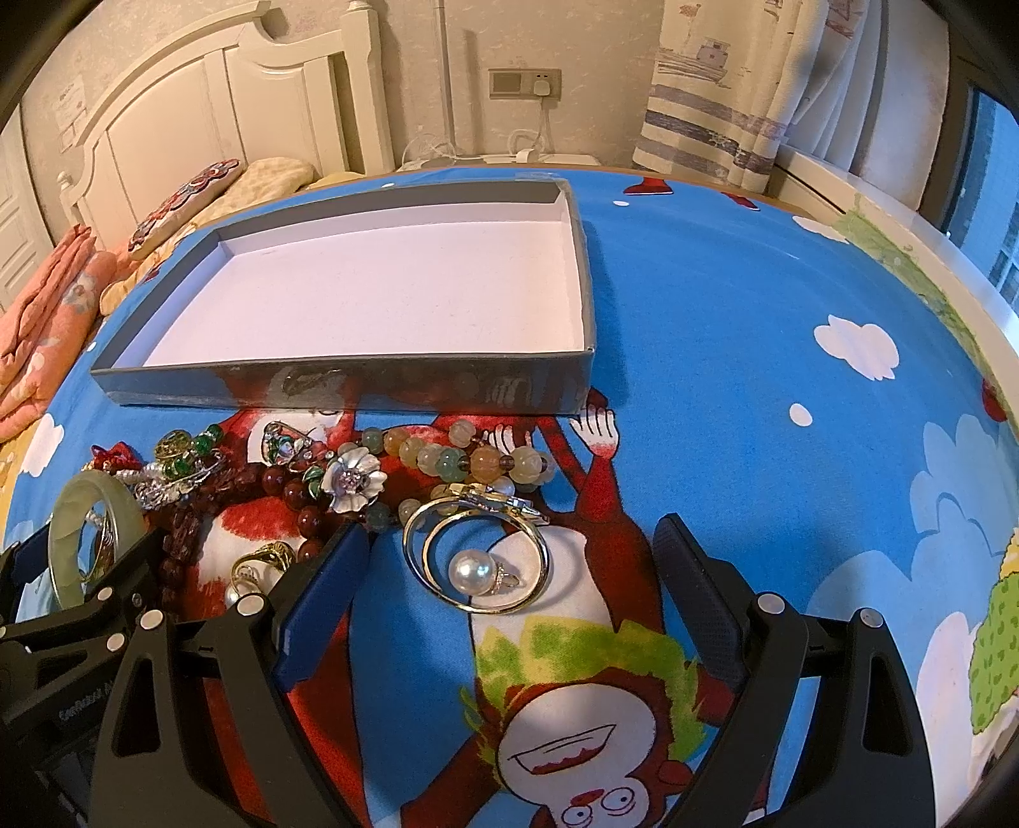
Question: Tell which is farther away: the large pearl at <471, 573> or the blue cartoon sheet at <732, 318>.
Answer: Looks like the blue cartoon sheet.

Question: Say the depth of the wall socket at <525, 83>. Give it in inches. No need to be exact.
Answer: 27 inches.

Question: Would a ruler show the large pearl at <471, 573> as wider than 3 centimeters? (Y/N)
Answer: N

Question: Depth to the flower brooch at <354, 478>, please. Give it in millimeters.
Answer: Around 108 millimeters.

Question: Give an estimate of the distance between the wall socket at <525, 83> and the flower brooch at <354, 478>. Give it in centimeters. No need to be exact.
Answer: 103 centimeters or so.

